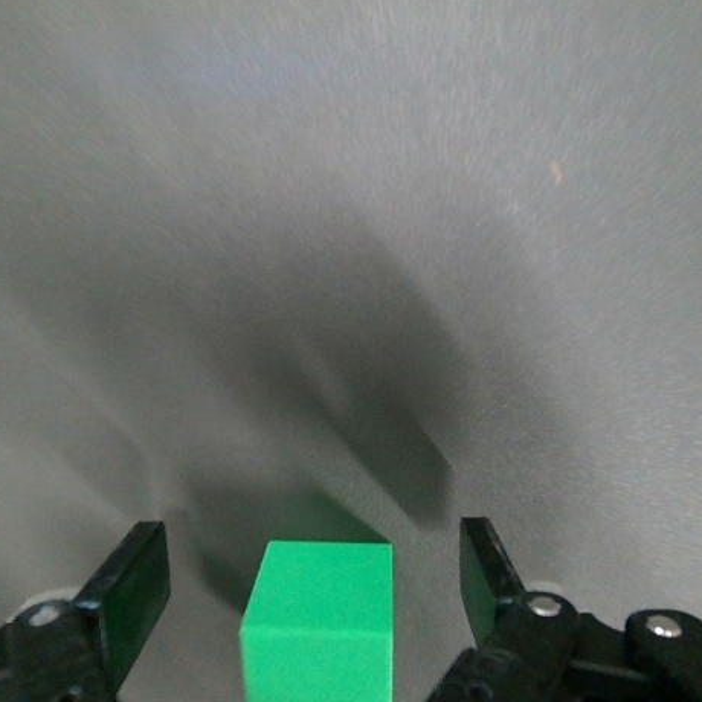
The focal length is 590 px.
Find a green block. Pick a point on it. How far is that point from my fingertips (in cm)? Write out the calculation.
Where the fingertips would meet: pixel (315, 565), depth ≈ 16.4 cm
Green block: pixel (315, 634), depth ≈ 12.6 cm
Forward = object depth - fingertip depth = 12.6 - 16.4 = -3.8 cm
Right of the fingertips ≈ 0.2 cm
Down from the fingertips ≈ 0.0 cm
Total distance = √(forward² + right² + down²) = √((-3.8)² + 0.2² + 0.0²) = 3.8 cm
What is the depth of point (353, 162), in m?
0.136
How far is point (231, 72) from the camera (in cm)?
13.3
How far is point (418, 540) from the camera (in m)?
0.160
